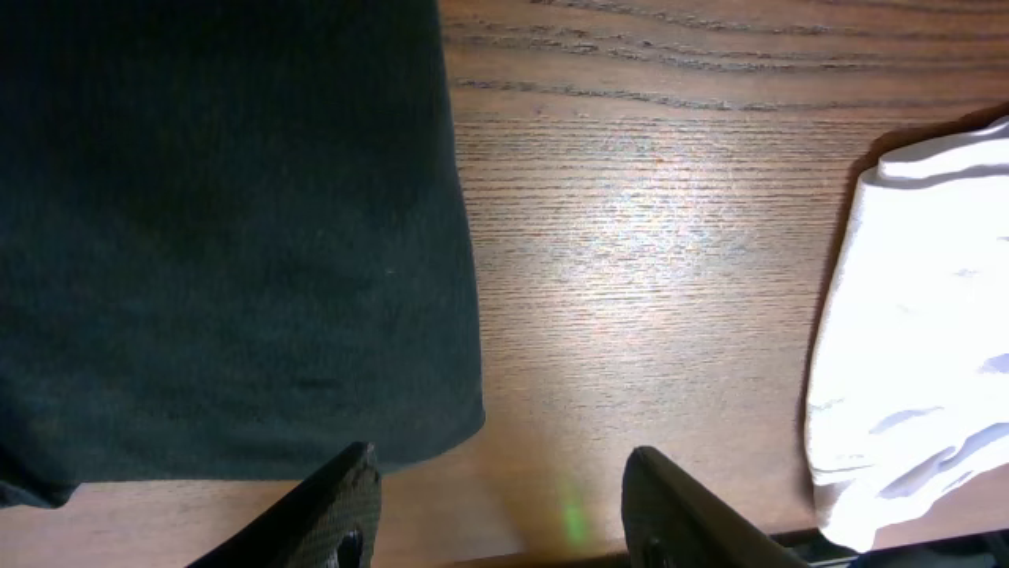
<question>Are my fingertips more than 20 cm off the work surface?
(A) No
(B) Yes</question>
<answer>A</answer>
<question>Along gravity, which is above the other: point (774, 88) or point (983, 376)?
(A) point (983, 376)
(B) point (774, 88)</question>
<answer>A</answer>
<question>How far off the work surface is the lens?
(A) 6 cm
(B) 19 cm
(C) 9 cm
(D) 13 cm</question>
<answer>D</answer>
